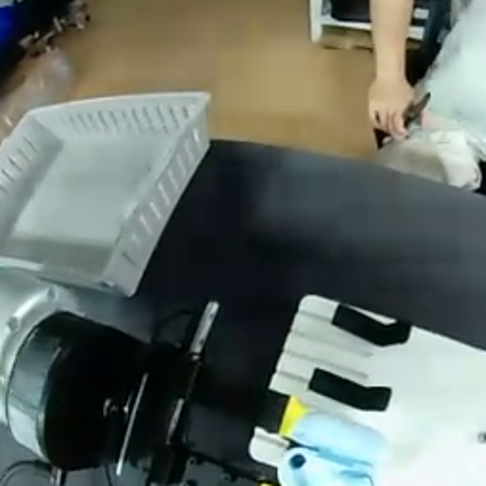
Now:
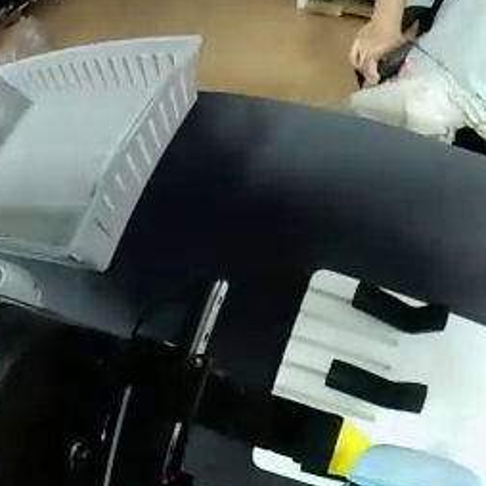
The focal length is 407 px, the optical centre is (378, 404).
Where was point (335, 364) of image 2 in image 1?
[317, 372]
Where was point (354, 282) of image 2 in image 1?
[334, 304]
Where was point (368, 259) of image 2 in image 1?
[353, 284]
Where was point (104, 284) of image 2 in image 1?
[132, 306]
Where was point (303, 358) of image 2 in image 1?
[292, 368]
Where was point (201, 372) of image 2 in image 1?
[195, 364]
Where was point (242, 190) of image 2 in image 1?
[246, 228]
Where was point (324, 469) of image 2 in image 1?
[276, 432]
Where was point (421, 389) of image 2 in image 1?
[387, 391]
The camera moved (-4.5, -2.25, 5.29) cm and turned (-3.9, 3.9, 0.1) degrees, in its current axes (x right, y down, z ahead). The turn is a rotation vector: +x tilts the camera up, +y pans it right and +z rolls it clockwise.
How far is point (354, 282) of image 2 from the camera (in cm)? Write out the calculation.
Same point in image 1: (334, 304)
Lens distortion: too large to triangulate
Depth by eye ≈ 30.7 cm
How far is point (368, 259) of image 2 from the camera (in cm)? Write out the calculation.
Same point in image 1: (353, 284)
Lens distortion: too large to triangulate
Depth by eye ≈ 31.8 cm
